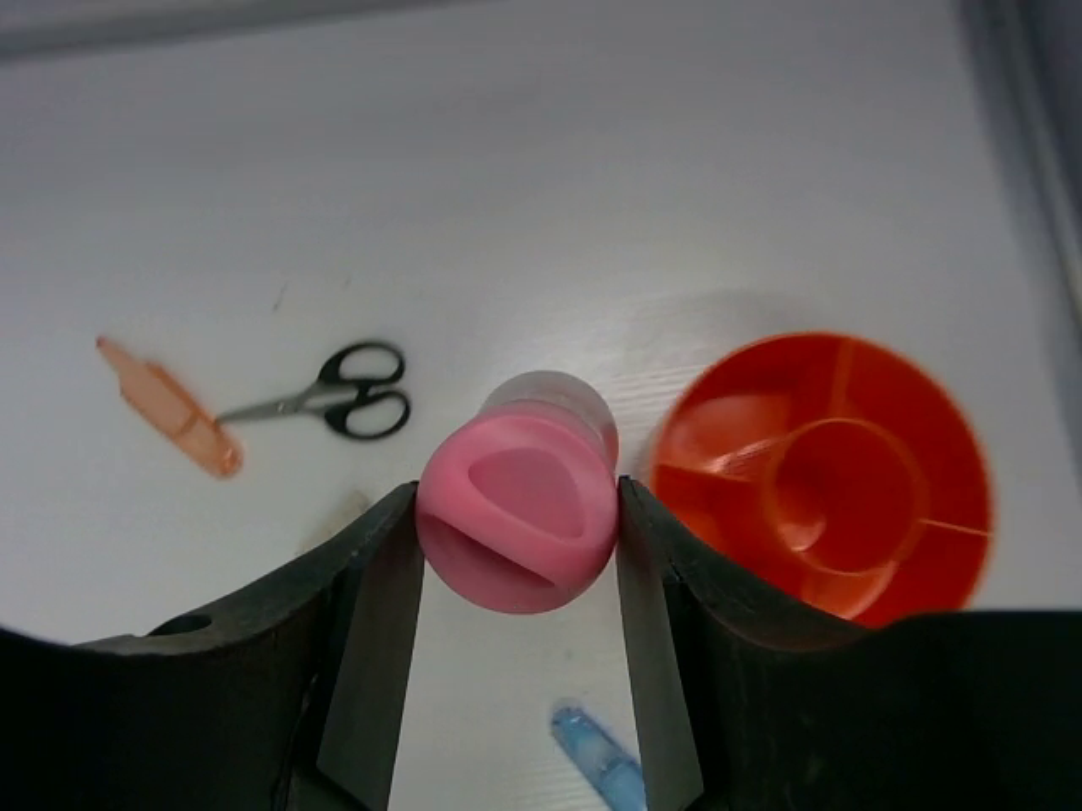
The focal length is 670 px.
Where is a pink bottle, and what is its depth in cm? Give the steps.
Position in the image: (516, 497)
Edges: (420, 489), (616, 494)
Apparent size = sqrt((616 - 420)^2 + (494 - 489)^2) = 196 px
Real size: about 4.0 cm
Depth = focal length * real size / apparent size = 670 * 4.0 / 196 = 13.7 cm
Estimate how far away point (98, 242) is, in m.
0.407
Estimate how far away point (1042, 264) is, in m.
0.403
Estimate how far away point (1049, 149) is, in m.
0.420
